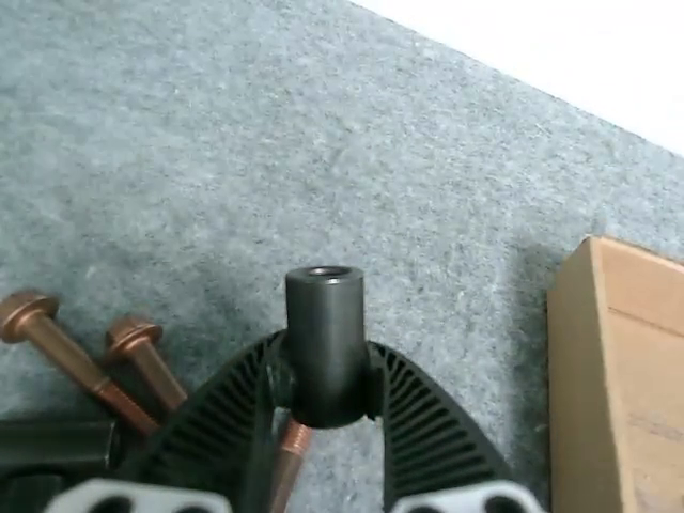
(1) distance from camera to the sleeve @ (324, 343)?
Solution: Around 11.1 cm.
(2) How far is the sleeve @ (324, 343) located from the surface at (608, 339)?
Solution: Around 12.6 cm.
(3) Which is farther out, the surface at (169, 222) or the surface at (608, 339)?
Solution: The surface at (169, 222).
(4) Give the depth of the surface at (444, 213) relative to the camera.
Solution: Around 26.5 cm.
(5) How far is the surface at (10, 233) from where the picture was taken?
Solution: Around 19.1 cm.
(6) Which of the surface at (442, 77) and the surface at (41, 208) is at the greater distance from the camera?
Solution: The surface at (442, 77).
